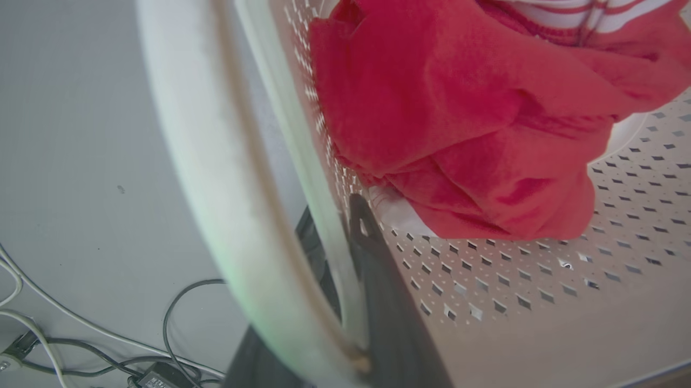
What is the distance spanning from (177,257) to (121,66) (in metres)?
0.27

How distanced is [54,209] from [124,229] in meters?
0.11

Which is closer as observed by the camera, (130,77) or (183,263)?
(130,77)

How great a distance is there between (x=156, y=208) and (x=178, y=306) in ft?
0.58

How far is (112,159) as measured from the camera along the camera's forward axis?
13.76 inches

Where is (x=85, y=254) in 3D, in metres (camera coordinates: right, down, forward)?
(-0.399, 0.106, 0.390)

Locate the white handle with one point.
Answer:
[205, 161]

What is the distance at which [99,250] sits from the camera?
0.39 meters

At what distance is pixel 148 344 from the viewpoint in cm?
44.9

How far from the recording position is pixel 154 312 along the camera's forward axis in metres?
0.43

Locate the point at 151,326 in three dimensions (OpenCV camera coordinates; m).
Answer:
(-0.327, 0.240, 0.437)

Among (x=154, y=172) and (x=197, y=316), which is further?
(x=197, y=316)

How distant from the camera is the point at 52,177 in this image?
0.35 metres

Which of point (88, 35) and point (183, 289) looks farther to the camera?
point (183, 289)

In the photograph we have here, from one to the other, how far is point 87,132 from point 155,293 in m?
0.26

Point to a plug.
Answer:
(27, 344)

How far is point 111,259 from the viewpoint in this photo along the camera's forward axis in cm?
39.5

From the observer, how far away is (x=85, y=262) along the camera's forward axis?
0.39 meters

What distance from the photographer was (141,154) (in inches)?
13.74
